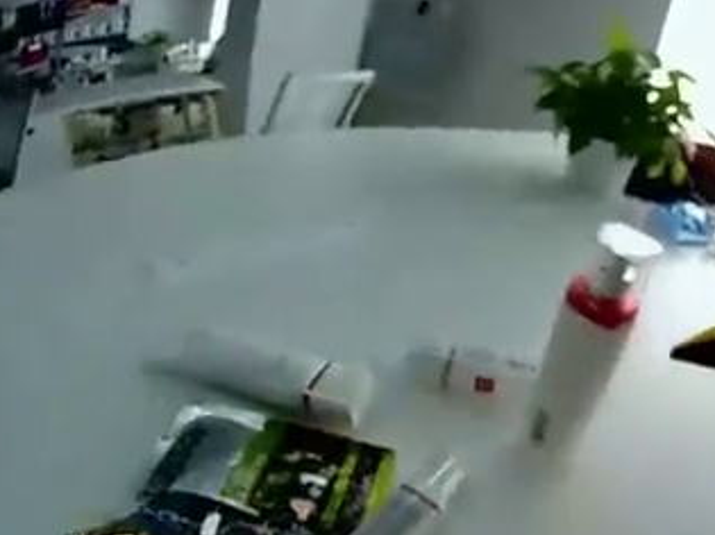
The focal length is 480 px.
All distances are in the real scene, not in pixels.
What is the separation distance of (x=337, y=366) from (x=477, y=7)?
2.874 meters

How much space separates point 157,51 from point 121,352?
4.144m

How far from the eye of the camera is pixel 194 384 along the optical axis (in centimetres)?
35.3

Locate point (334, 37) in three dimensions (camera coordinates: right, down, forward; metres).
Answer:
(-0.218, -1.369, 2.652)

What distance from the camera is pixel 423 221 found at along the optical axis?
0.677 metres

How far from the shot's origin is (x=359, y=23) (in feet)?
8.815

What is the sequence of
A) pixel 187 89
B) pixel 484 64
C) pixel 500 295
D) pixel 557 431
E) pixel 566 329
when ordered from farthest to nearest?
pixel 484 64
pixel 187 89
pixel 500 295
pixel 557 431
pixel 566 329

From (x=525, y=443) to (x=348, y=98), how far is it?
1.291 metres

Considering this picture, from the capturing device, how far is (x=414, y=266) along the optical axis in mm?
545

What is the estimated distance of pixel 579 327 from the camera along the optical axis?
0.247 m

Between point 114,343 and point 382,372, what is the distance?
9.69 inches

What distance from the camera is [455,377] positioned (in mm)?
354

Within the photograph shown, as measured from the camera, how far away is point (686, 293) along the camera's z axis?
56.0 centimetres

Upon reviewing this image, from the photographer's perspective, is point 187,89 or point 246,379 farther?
point 187,89

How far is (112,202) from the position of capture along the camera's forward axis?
0.703 metres

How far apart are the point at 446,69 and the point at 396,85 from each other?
1.465 ft

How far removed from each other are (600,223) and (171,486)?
777 mm

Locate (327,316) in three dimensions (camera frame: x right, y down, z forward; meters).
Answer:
(-0.028, 0.044, 0.446)

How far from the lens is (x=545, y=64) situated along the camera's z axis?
7.681ft

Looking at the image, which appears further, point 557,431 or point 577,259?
point 577,259

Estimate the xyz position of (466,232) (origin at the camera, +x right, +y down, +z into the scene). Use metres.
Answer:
(0.148, -0.050, 0.651)

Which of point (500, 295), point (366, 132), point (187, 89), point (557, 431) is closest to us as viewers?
point (557, 431)

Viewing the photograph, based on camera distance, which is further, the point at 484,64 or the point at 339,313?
the point at 484,64
